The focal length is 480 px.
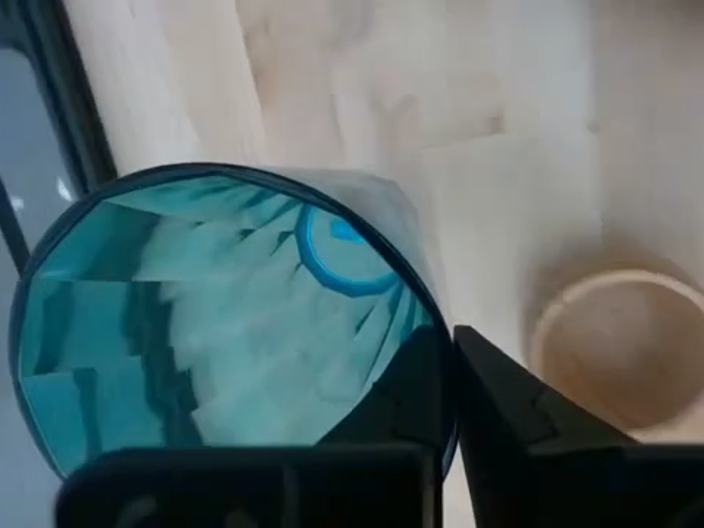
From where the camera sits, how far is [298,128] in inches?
11.22

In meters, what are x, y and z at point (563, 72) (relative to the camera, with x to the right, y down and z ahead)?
(0.110, -0.100, 0.236)

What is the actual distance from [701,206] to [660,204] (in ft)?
0.07

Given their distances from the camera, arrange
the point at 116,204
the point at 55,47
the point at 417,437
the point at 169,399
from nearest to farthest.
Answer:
the point at 417,437 → the point at 116,204 → the point at 169,399 → the point at 55,47

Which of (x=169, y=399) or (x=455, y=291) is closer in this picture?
(x=169, y=399)

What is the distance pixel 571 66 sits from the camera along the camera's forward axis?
23.4 cm

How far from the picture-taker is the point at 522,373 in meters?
0.08

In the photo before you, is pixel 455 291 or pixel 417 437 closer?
pixel 417 437

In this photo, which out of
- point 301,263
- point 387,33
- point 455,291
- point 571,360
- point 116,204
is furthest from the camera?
point 455,291

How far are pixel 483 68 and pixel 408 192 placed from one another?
0.256ft

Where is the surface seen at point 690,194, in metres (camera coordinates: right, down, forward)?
(0.178, -0.037, 0.231)

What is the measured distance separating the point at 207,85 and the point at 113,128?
0.240ft

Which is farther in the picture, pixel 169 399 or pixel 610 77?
pixel 610 77

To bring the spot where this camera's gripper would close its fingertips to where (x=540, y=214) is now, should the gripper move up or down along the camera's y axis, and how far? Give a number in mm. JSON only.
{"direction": "up", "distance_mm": 48}

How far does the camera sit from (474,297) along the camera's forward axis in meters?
0.28

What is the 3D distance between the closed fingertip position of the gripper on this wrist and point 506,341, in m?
0.19

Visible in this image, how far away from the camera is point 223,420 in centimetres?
14.1

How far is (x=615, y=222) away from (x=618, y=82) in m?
0.07

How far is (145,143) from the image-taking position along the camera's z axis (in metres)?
0.32

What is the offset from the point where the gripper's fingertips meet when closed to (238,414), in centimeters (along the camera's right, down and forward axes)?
(-5.5, 2.4, 3.5)

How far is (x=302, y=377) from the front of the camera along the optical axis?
150 millimetres

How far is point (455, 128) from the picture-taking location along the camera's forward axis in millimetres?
259

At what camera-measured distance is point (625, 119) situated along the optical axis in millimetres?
232

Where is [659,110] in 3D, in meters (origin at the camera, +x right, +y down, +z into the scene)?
(0.157, -0.079, 0.227)

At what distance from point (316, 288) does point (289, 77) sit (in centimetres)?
16.6

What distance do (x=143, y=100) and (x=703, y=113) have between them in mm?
319

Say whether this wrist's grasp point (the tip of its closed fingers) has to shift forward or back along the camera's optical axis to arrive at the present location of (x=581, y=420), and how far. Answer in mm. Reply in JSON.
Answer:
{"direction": "back", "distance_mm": 47}
